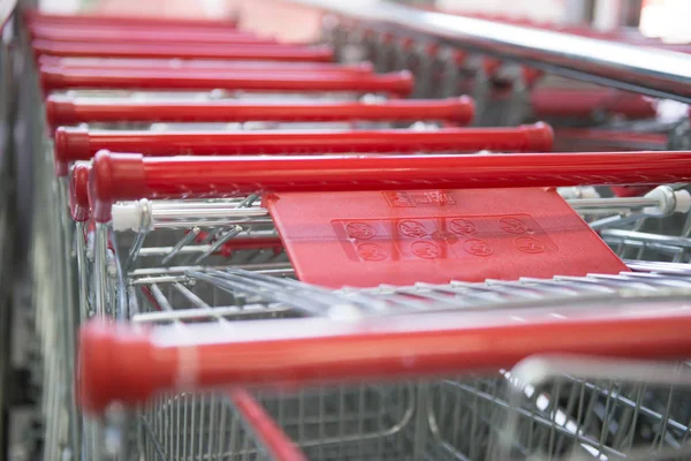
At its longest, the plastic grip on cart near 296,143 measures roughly 0.482 m.
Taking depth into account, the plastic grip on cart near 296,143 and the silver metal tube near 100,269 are 0.272 m apart.
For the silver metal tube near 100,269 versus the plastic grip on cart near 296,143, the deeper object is the plastic grip on cart.
